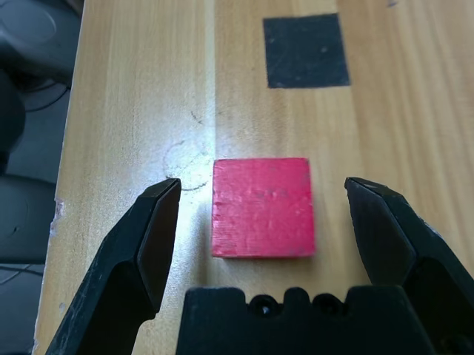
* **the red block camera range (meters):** 0.115
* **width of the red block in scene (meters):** 0.039
